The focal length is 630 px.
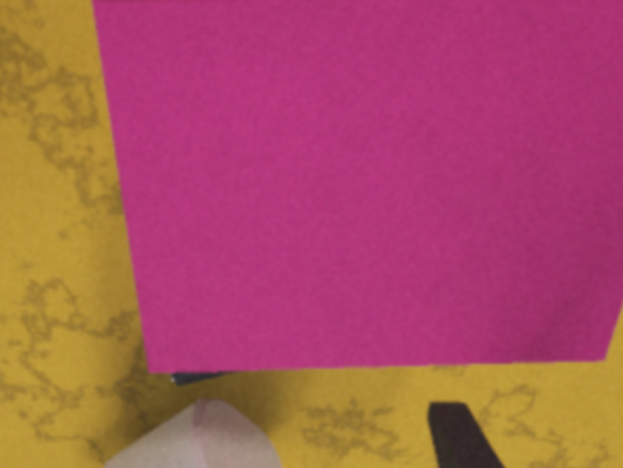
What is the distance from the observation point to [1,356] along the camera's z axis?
0.17 m

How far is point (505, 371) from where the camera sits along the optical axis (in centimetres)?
18.4

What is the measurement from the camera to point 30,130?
13.6 cm

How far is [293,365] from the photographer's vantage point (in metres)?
0.10

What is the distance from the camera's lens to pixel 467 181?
8.4 cm
